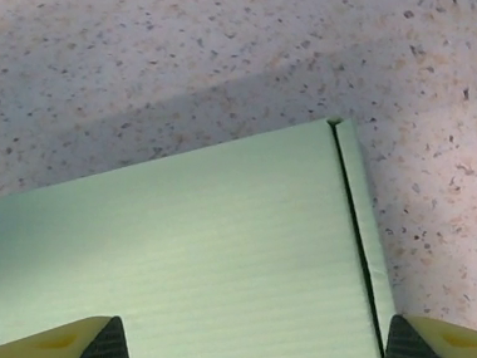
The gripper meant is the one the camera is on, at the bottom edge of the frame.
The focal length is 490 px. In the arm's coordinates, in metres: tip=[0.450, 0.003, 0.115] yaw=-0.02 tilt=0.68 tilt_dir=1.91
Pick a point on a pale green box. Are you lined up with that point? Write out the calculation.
Pale green box: at (235, 254)
Spot straight below the gripper: (310, 301)
Error right in the image ~ -0.024 m
Error up in the image ~ 0.015 m
Image right, in the arm's axes = (cos(yaw), sin(yaw)) = (cos(-0.02), sin(-0.02)) = (1.000, -0.020)
Image up, in the arm's axes = (-sin(yaw), cos(yaw)) = (0.020, 1.000)
Move = error right * image right + error up * image up = -0.024 * (1.000, -0.020) + 0.015 * (0.020, 1.000) = (-0.024, 0.015) m
New position = tip + move = (0.450, 0.003) + (-0.024, 0.015) = (0.426, 0.018) m
Length of the move = sqrt((-0.024)**2 + 0.015**2) = 0.028 m
Lined up (within 0.02 m)? 0.028 >= 0.02, so no
